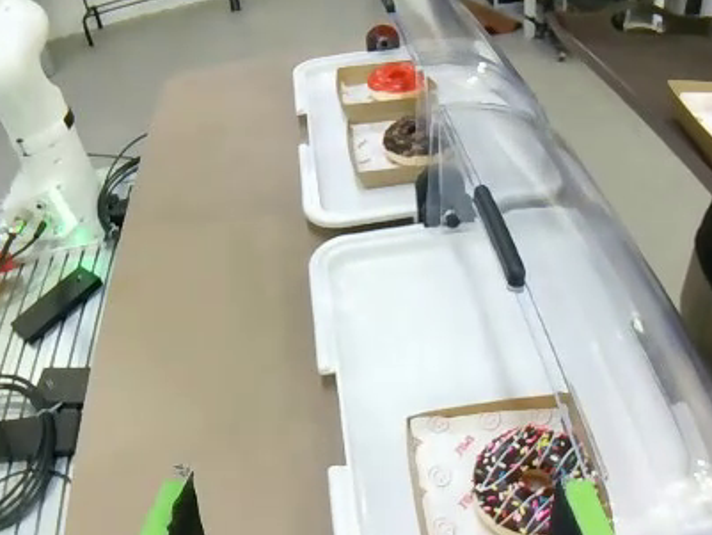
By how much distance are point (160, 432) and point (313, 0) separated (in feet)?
12.550

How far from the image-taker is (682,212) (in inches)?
82.28

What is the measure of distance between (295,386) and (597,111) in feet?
8.128

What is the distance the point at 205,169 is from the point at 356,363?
0.420m

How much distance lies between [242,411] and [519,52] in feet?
9.922

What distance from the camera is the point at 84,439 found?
556mm

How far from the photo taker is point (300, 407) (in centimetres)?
56.2

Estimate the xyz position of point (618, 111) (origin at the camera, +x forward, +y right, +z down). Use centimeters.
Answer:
(263.4, 115.3, -70.3)

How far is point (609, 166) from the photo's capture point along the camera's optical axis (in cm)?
233.3

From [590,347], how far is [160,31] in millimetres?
4067

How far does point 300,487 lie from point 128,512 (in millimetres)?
152

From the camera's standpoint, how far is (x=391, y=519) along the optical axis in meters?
0.464

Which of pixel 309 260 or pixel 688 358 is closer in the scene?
pixel 688 358

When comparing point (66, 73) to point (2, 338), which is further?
point (66, 73)

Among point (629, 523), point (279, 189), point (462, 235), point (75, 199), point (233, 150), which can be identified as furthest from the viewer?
point (75, 199)

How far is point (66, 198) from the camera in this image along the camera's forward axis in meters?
0.997

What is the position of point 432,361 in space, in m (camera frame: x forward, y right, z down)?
(0.576, 0.069, 0.085)

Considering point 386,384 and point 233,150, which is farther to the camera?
point 233,150

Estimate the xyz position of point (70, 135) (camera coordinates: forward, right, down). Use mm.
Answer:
(986, -471, -225)

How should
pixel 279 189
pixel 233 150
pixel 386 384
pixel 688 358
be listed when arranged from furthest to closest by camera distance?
pixel 233 150 → pixel 279 189 → pixel 386 384 → pixel 688 358

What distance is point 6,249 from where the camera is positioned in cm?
96.4

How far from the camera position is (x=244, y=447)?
53.7cm

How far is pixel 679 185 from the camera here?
2203mm
